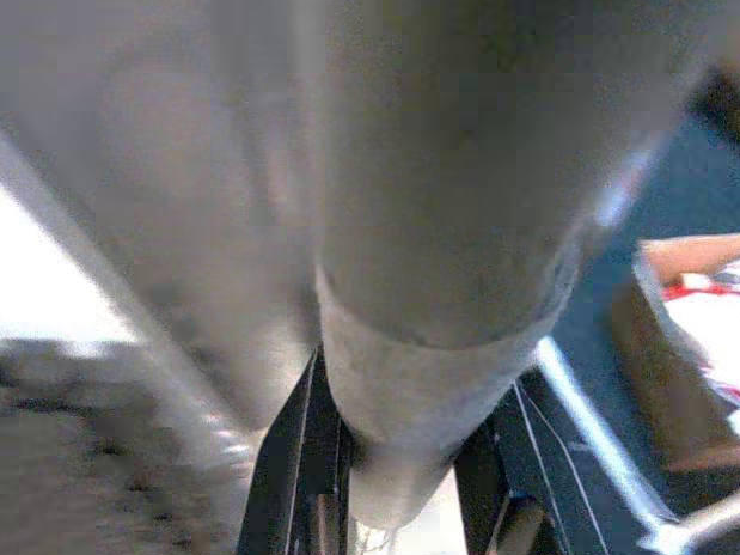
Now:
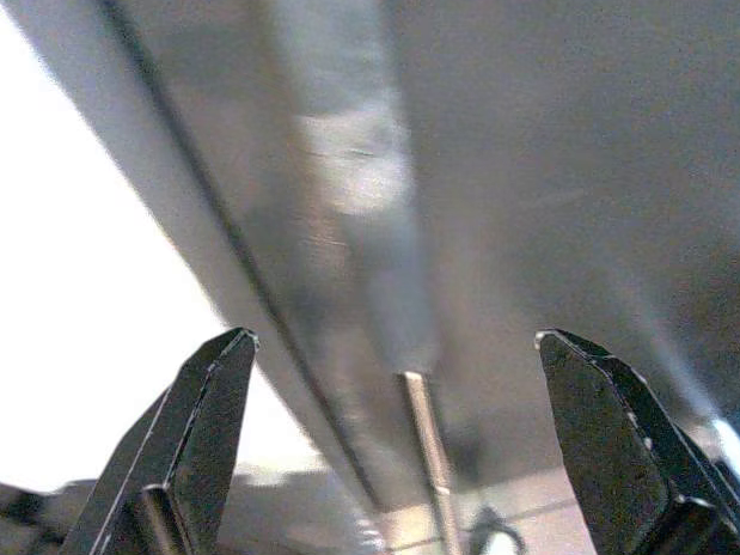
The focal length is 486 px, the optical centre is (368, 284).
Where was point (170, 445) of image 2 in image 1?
on the gripper
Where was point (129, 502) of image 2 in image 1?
on the gripper
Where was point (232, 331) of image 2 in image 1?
on the gripper
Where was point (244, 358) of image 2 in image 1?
on the gripper
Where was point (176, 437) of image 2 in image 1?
on the gripper
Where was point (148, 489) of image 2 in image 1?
on the gripper
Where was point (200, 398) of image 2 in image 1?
on the gripper
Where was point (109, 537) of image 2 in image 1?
on the gripper
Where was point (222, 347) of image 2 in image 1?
on the gripper
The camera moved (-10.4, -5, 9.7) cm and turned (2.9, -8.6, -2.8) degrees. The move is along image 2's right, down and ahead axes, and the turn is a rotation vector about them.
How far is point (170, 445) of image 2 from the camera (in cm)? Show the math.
Same point in image 1: it moves with the camera, so can't triangulate
Estimated depth ≈ 7.2 cm
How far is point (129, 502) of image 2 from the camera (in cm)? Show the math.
Same point in image 1: it moves with the camera, so can't triangulate
Estimated depth ≈ 6.5 cm
